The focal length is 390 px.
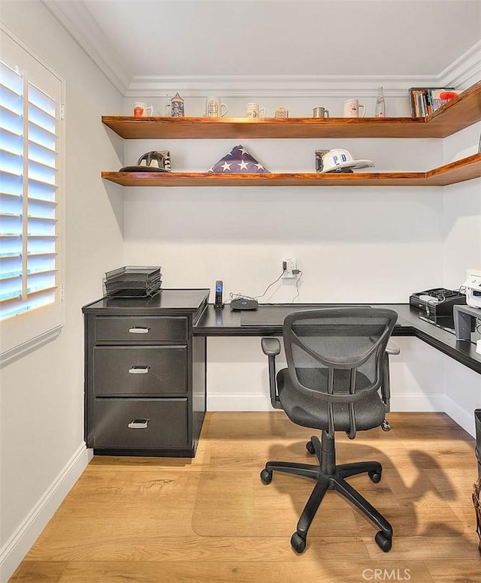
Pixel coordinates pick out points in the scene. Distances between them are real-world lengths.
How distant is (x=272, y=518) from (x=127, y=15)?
2586 mm

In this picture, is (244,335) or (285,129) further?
(285,129)

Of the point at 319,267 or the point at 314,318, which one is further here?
the point at 319,267

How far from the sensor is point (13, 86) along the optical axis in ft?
4.78

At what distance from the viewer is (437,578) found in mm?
1481

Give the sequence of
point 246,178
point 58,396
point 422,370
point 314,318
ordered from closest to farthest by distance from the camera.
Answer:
point 314,318
point 58,396
point 246,178
point 422,370

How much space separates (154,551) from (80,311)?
4.02 feet

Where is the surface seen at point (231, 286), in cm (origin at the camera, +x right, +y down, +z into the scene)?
(-6, -4, 287)

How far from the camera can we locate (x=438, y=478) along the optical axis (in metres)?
2.08

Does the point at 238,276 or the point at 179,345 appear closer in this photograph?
the point at 179,345

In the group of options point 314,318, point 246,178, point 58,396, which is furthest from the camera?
point 246,178

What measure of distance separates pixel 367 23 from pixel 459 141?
1.05 m

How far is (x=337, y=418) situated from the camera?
65.8 inches

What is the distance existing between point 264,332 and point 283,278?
33.0 inches

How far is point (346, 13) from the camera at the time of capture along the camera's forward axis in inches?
77.3

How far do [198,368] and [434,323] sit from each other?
4.72 ft

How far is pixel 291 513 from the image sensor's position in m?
1.82

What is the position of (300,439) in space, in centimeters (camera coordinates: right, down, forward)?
(39, 96, 251)

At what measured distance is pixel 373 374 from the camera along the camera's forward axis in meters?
1.75

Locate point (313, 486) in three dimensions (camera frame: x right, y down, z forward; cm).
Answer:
(38, 103, 203)

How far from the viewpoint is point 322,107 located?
2.75 metres

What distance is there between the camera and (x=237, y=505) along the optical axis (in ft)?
6.19

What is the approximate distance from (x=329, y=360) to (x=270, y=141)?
1790 millimetres
